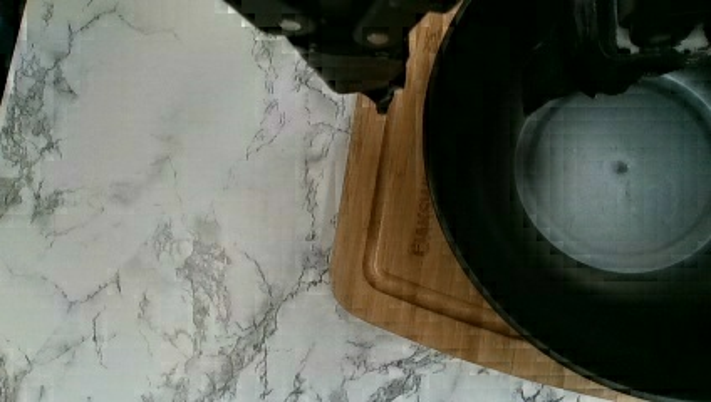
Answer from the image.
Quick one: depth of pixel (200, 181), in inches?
About 10.8 inches

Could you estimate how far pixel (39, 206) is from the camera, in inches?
About 11.4 inches

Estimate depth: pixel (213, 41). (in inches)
About 11.2 inches

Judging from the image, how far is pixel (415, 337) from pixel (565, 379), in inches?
About 2.6 inches

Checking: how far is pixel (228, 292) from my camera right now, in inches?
About 10.4 inches

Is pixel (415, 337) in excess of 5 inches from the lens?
Yep

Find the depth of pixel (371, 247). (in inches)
About 9.4 inches

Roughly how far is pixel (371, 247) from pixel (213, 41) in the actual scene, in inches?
About 5.8 inches

